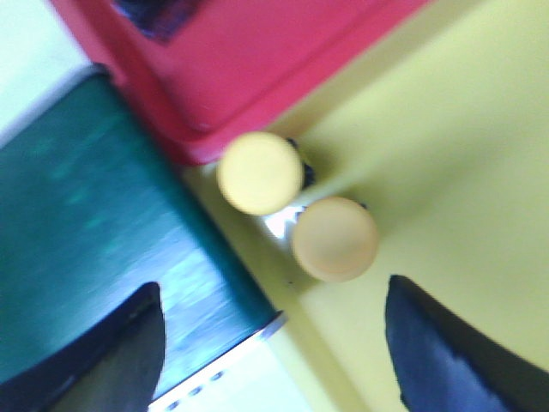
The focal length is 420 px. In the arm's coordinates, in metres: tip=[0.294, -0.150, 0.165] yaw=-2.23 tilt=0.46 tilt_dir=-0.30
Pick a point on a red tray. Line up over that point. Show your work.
Red tray: pixel (246, 57)
Where the gripper would land: (310, 276)
Offset right in the picture ≈ -0.044 m
Offset up in the picture ≈ 0.130 m
Picture right, in the arm's axes = (cos(yaw), sin(yaw)) = (cos(-2.23), sin(-2.23)) = (-0.612, -0.790)
Picture up, in the arm's axes = (-sin(yaw), cos(yaw)) = (0.790, -0.612)
Move = offset right × picture right + offset up × picture up = -0.044 × (-0.612, -0.790) + 0.130 × (0.790, -0.612) = (0.130, -0.045) m
Target = tip + move = (0.294, -0.150) + (0.130, -0.045) = (0.424, -0.195) m
Distance to move = √(0.130² + (-0.045)²) = 0.138 m
Already lined up (within 0.02 m)? 0.138 ≥ 0.02, so no
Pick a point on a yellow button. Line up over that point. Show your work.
Yellow button: pixel (260, 167)
Where the gripper would land: (310, 276)
Offset right in the picture ≈ -0.021 m
Offset up in the picture ≈ 0.050 m
Picture right, in the arm's axes = (cos(yaw), sin(yaw)) = (cos(-2.23), sin(-2.23)) = (-0.612, -0.790)
Picture up, in the arm's axes = (-sin(yaw), cos(yaw)) = (0.790, -0.612)
Move = offset right × picture right + offset up × picture up = -0.021 × (-0.612, -0.790) + 0.050 × (0.790, -0.612) = (0.052, -0.014) m
Target = tip + move = (0.294, -0.150) + (0.052, -0.014) = (0.346, -0.164) m
Distance to move = √(0.052² + (-0.014)²) = 0.054 m
Already lined up (within 0.02 m)? 0.054 ≥ 0.02, so no
